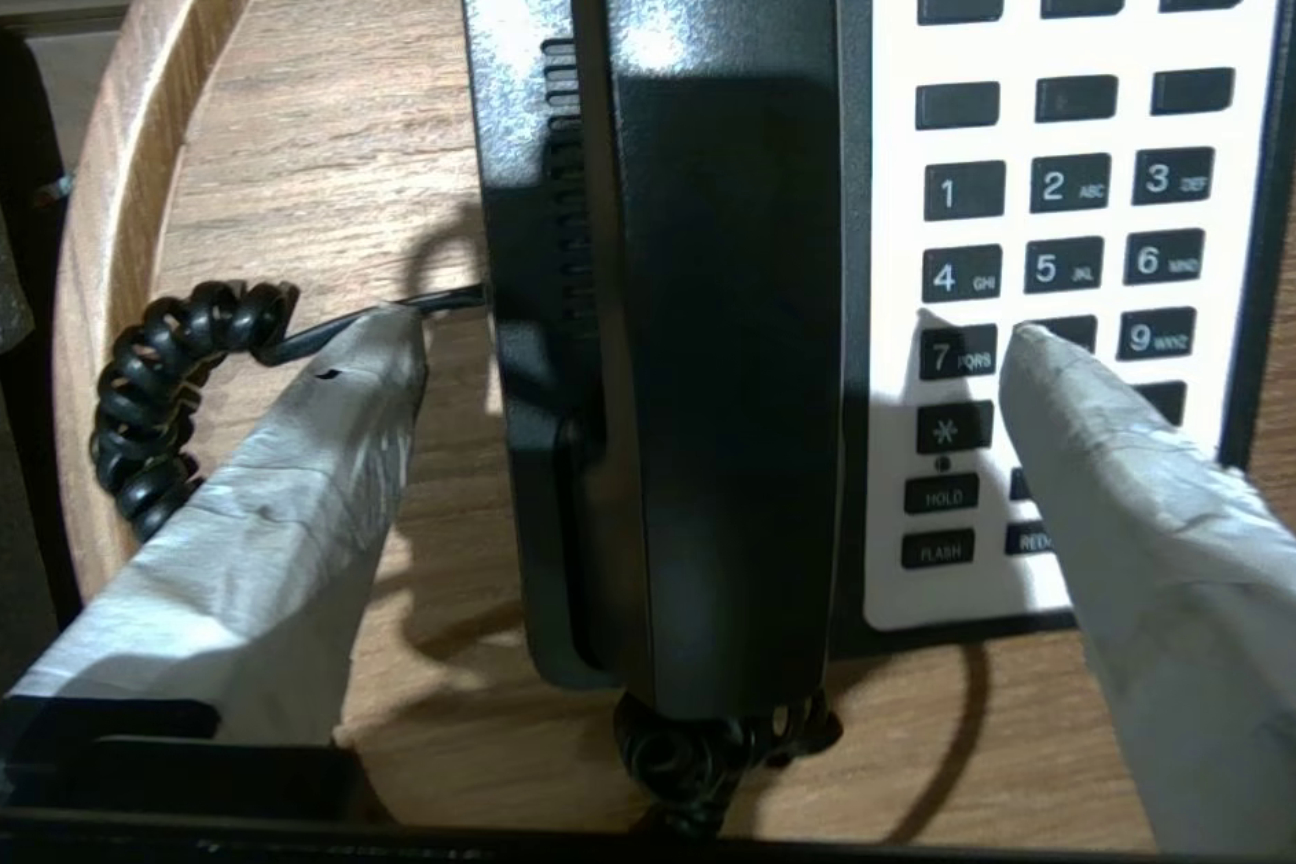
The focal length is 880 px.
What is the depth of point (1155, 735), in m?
0.094
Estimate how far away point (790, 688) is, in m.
0.151
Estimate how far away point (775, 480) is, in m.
0.135
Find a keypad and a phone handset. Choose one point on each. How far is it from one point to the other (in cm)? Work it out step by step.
Keypad: at (1049, 264), depth ≈ 16.6 cm
Phone handset: at (711, 291), depth ≈ 12.4 cm
Gap in the image plane ≈ 6.9 cm
Depth gap = 16.6 − 12.4 = 4.2 cm
Distance = √(gap in the image plane² + depth gap²) = √(6.9² + 4.2²) = 8.1 cm
